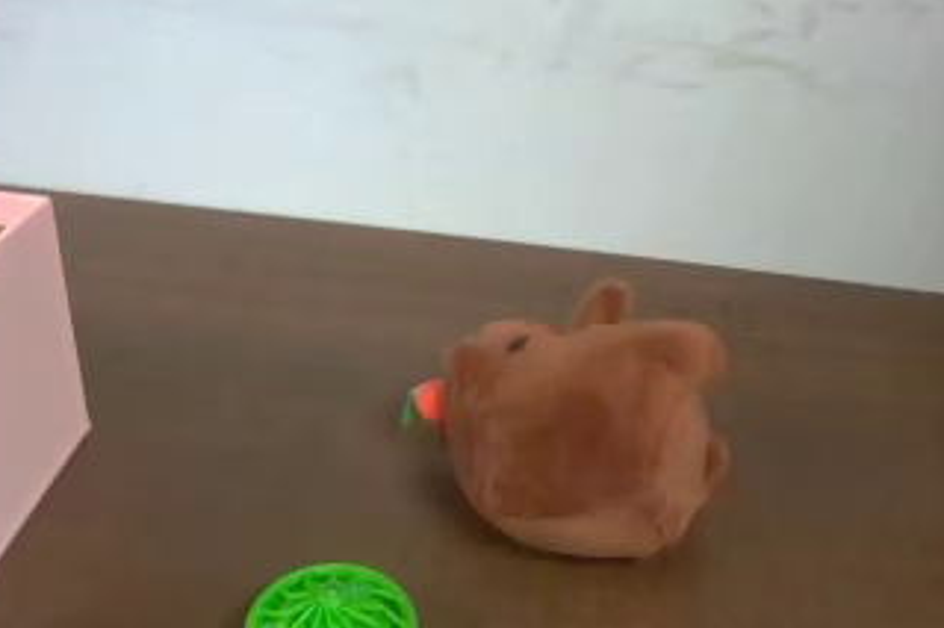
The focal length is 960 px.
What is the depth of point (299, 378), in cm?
45.8
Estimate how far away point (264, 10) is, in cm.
55.7
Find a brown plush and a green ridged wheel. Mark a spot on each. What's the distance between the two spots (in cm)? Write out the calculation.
Brown plush: pixel (588, 455), depth ≈ 34.0 cm
Green ridged wheel: pixel (331, 617), depth ≈ 29.8 cm
Difference across the image ≈ 9.4 cm
Depth difference = 34.0 − 29.8 = 4.2 cm
Total distance = √(difference across the image² + depth difference²) = √(9.4² + 4.2²) = 10.3 cm
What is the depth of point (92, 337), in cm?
46.7
